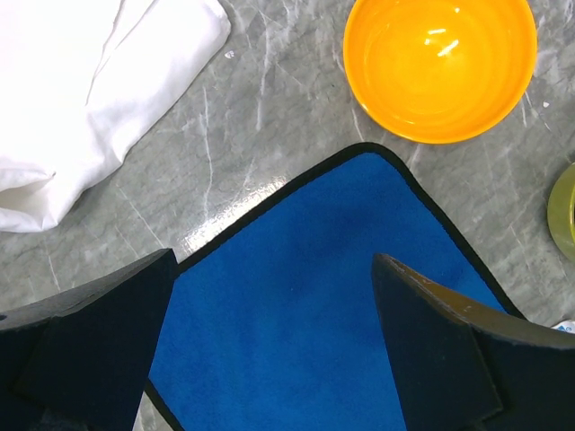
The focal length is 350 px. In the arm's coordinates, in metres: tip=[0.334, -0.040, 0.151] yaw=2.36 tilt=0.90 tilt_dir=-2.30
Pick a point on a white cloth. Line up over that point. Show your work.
White cloth: pixel (92, 69)
Spot straight below the gripper: (289, 242)
Offset right in the picture: about -0.159 m
Offset up in the picture: about 0.136 m
Picture right, in the arm's axes = (cos(yaw), sin(yaw)) = (cos(2.36), sin(2.36)) = (-0.710, 0.704)
Picture up, in the arm's axes = (-sin(yaw), cos(yaw)) = (-0.704, -0.710)
Move = offset right * picture right + offset up * picture up = -0.159 * (-0.710, 0.704) + 0.136 * (-0.704, -0.710) = (0.017, -0.208) m
Target = tip + move = (0.334, -0.040) + (0.017, -0.208) = (0.351, -0.248) m
Distance to move = sqrt(0.017^2 + (-0.208)^2) = 0.209 m
Lined up to begin with (within 0.02 m)? 0.209 >= 0.02, so no
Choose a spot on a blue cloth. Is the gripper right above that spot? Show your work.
Blue cloth: pixel (272, 346)
Spot straight below the gripper: (289, 242)
Offset right in the picture: about -0.014 m
Offset up in the picture: about -0.086 m
Picture right, in the arm's axes = (cos(yaw), sin(yaw)) = (cos(2.36), sin(2.36)) = (-0.710, 0.704)
Picture up, in the arm's axes = (-sin(yaw), cos(yaw)) = (-0.704, -0.710)
Move = offset right * picture right + offset up * picture up = -0.014 * (-0.710, 0.704) + (-0.086) * (-0.704, -0.710) = (0.070, 0.051) m
Target = tip + move = (0.334, -0.040) + (0.070, 0.051) = (0.404, 0.011) m
Distance to move = sqrt(0.070^2 + 0.051^2) = 0.087 m
Lined up (within 0.02 m)? 0.087 >= 0.02, so no
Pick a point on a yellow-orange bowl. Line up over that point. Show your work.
Yellow-orange bowl: pixel (437, 69)
Spot straight below the gripper: (289, 242)
Offset right in the picture: about 0.110 m
Offset up in the picture: about 0.132 m
Picture right, in the arm's axes = (cos(yaw), sin(yaw)) = (cos(2.36), sin(2.36)) = (-0.710, 0.704)
Picture up, in the arm's axes = (-sin(yaw), cos(yaw)) = (-0.704, -0.710)
Move = offset right * picture right + offset up * picture up = 0.110 * (-0.710, 0.704) + 0.132 * (-0.704, -0.710) = (-0.171, -0.016) m
Target = tip + move = (0.334, -0.040) + (-0.171, -0.016) = (0.163, -0.056) m
Distance to move = sqrt((-0.171)^2 + (-0.016)^2) = 0.172 m
Lined up to begin with (within 0.02 m)? 0.172 >= 0.02, so no
